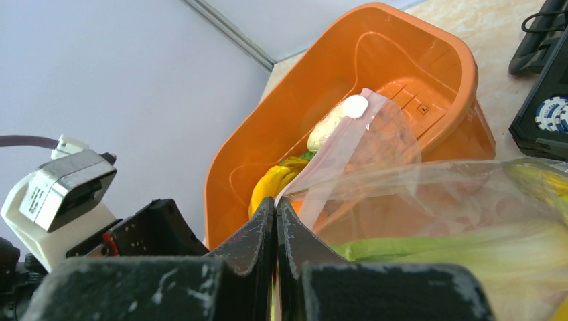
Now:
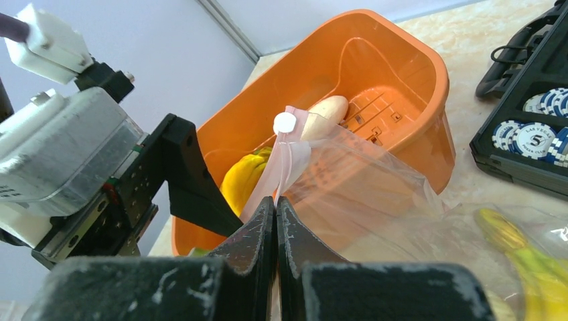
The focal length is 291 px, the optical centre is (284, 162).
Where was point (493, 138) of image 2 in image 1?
[537, 119]
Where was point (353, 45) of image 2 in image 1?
[366, 41]
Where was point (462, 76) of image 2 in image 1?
[491, 54]
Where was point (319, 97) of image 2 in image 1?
[338, 98]
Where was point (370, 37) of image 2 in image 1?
[383, 30]
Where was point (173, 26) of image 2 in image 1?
[186, 48]
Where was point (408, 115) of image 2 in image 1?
[435, 104]
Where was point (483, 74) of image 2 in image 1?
[516, 48]
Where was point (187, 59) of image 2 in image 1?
[204, 78]
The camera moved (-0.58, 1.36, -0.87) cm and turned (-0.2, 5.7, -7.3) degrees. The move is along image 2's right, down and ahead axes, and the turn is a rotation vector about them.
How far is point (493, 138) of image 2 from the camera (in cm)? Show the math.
Same point in image 1: (537, 119)
Lens distortion: small
Corrected for the turn = (537, 119) rotated by (0.2, -5.7, 7.3) degrees = (493, 150)
Disparity in y = 150 - 138 = 12 px
Pixels from centre = 150 - 162 = -12 px
Depth = (focal length × move down - pixels from centre × move ahead) / disparity = (291 × 1.36 - (-12) × (-0.87)) / 12 = (395.76 - 10.44) / 12 = 385.32 / 12 = 32.1 cm
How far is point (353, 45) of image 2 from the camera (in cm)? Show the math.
Same point in image 1: (366, 41)
Lens distortion: small
Corrected for the turn = (366, 41) rotated by (0.2, -5.7, 7.3) degrees = (350, 52)
Disparity in y = 52 - 45 = 7 px, too small to triangulate
Estimated depth ≈ 45.2 cm
